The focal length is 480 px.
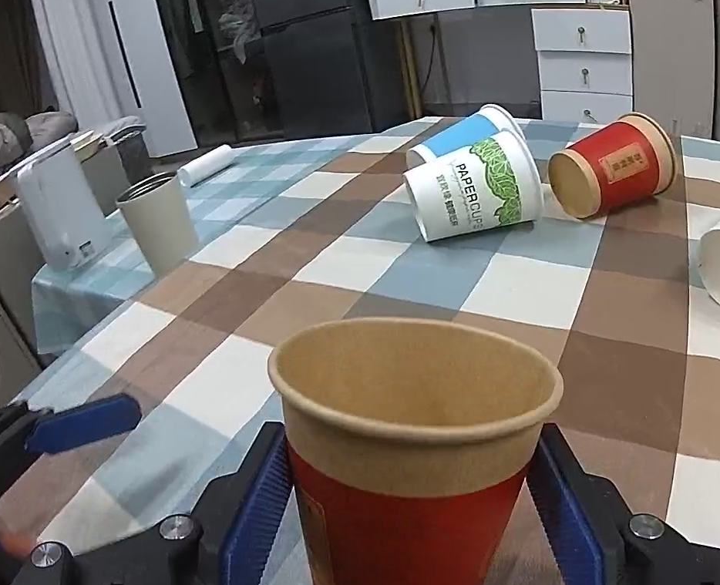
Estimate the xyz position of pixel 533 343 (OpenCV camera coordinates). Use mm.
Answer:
(91, 26, 235)

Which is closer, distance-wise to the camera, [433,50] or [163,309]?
[163,309]

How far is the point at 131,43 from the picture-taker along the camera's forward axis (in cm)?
245.9

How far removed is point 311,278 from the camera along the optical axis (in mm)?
341

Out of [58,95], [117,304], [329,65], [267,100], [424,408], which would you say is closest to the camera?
[424,408]

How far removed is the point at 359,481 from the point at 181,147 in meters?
3.099

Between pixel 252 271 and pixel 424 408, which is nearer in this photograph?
pixel 424 408

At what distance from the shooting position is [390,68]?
1.971 metres

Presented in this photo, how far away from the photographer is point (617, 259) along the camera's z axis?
27.9cm

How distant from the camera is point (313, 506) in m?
0.104

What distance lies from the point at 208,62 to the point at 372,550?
2752 millimetres

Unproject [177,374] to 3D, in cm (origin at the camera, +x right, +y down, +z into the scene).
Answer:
(-11.6, 5.0, 28.1)

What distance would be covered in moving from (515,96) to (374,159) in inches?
69.09

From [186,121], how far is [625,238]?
2852mm

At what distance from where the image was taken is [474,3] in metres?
1.453

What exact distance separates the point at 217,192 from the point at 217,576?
2.860 feet

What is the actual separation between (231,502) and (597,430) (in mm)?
160

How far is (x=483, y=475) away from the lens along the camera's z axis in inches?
3.56

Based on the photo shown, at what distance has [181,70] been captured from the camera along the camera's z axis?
2436 mm

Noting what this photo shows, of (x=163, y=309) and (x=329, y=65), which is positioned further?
(x=329, y=65)

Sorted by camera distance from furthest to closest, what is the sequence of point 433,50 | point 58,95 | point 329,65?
point 58,95 → point 433,50 → point 329,65

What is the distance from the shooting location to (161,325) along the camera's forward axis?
336 millimetres

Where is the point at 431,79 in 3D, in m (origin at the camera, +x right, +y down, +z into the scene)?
(0.327, -1.053, 2.138)
